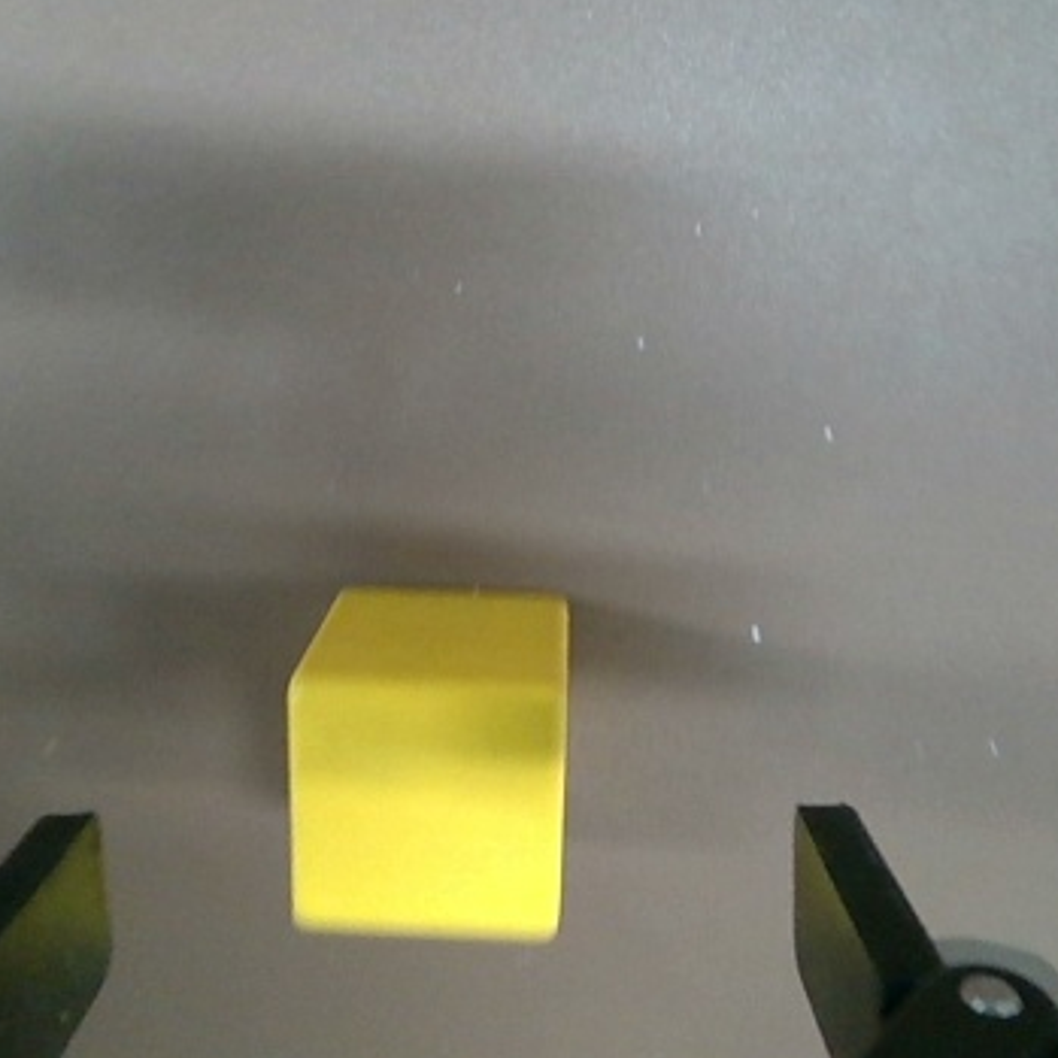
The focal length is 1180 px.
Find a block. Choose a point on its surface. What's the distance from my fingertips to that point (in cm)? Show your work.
Where the fingertips would meet: at (451, 838), depth ~ 16.4 cm
Block: at (431, 695), depth ~ 20.6 cm
Ahead = object depth - fingertip depth = 20.6 - 16.4 = 4.2 cm
Right of the fingertips ~ -0.6 cm
Down from the fingertips ~ -1.0 cm
Distance = sqrt(ahead**2 + right**2 + down**2) = sqrt(4.2**2 + (-0.6)**2 + (-1.0)**2) = 4.4 cm
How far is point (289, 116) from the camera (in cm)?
23.2
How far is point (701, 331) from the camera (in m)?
0.236
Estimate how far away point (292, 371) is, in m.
0.242
